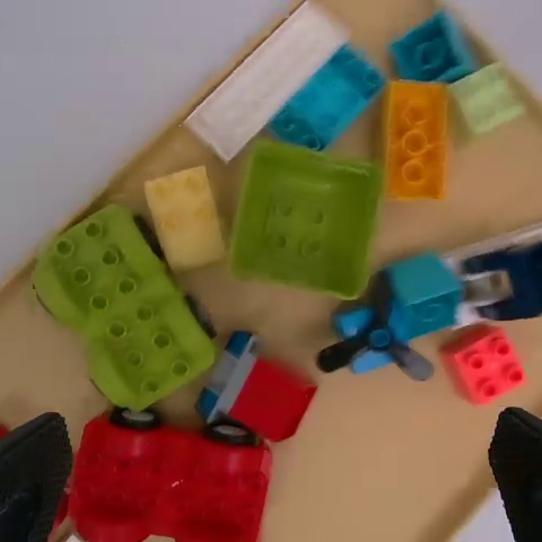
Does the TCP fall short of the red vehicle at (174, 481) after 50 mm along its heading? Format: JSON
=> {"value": true}
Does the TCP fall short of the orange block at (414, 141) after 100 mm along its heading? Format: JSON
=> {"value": true}
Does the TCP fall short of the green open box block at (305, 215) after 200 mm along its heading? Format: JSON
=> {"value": false}
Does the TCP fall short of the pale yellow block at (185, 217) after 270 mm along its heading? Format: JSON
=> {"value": false}
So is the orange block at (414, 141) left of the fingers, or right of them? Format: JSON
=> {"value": "right"}
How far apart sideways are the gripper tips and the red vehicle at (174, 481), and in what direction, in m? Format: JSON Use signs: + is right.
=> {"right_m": -0.053}
